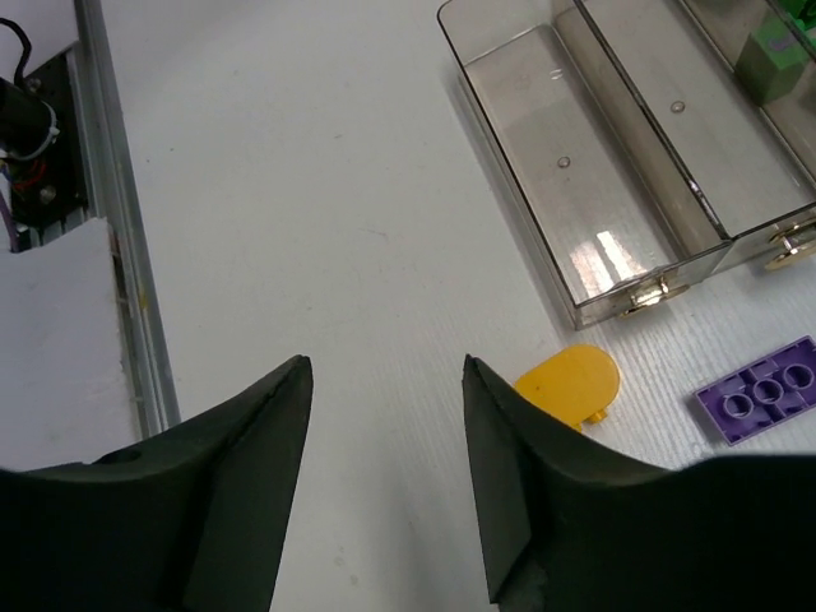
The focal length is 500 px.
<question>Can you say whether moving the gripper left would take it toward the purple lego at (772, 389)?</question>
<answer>no</answer>
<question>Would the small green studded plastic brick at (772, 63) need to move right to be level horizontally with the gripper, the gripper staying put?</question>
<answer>no</answer>
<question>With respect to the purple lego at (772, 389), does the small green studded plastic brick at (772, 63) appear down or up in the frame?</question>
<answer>up</answer>
